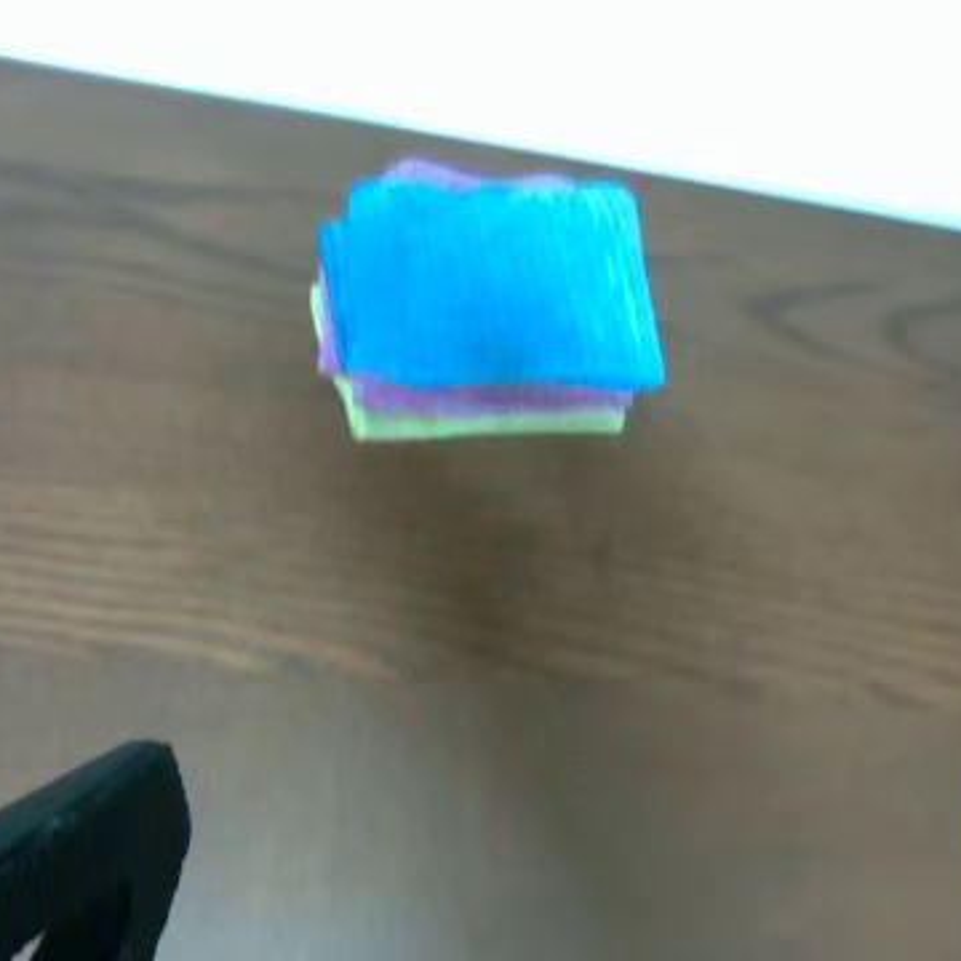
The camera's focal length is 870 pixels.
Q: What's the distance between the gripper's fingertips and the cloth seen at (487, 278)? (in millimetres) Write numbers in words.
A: Three hundred fifty-eight millimetres
